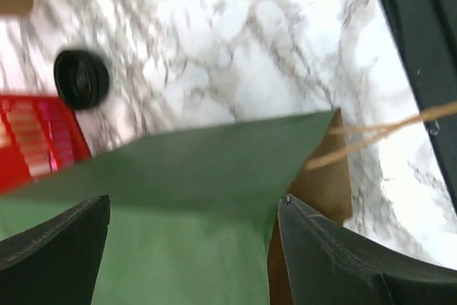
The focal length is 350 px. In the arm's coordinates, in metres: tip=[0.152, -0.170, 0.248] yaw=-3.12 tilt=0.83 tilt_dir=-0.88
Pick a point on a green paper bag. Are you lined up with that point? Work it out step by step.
Green paper bag: pixel (181, 296)
Where the gripper would land if it went straight down: (286, 154)
Gap right in the image ≈ -0.023 m
Gap up in the image ≈ -0.067 m
Image right, in the arm's axes = (cos(yaw), sin(yaw)) = (cos(-3.12), sin(-3.12)) = (-1.000, -0.022)
Image up, in the arm's axes = (-sin(yaw), cos(yaw)) = (0.022, -1.000)
Move = gap right × image right + gap up × image up = -0.023 × (-1.000, -0.022) + (-0.067) × (0.022, -1.000) = (0.022, 0.068) m
Target = tip + move = (0.152, -0.170) + (0.022, 0.068) = (0.174, -0.102) m
Distance to move = √(0.022² + 0.068²) = 0.071 m
Lined up (within 0.02 m)? 0.071 ≥ 0.02, so no
